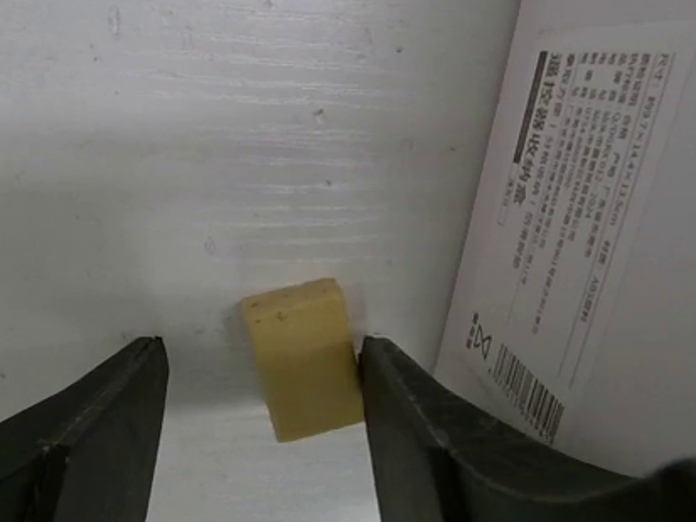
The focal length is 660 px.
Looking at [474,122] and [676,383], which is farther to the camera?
[474,122]

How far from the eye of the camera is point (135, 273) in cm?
14.2

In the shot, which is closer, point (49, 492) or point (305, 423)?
point (49, 492)

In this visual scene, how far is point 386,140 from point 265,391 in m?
0.061

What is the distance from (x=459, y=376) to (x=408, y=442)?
0.058 meters

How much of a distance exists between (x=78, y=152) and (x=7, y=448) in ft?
0.234

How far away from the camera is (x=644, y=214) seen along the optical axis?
9.5 centimetres

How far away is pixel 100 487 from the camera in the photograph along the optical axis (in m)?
0.093

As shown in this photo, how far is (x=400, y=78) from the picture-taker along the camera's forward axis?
143 mm

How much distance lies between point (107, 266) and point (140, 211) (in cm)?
1.5

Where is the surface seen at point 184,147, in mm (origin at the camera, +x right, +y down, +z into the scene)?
(-34, -24, 137)

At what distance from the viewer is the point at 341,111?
142 mm

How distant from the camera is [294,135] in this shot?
14.1 centimetres

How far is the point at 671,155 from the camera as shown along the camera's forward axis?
0.091 m

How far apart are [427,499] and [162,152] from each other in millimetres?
91

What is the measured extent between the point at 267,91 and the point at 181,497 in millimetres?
101

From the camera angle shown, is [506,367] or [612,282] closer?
[612,282]

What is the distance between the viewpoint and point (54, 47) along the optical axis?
12.6cm

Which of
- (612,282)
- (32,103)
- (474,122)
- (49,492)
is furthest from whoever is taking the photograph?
(474,122)

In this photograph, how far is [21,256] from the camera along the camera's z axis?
0.136 m

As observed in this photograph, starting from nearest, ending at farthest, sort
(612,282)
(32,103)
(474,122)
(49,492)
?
(49,492) → (612,282) → (32,103) → (474,122)

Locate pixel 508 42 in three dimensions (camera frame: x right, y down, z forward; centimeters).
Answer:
(3.4, -4.7, 14.6)

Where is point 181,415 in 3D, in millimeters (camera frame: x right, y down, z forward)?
(-40, 37, 154)
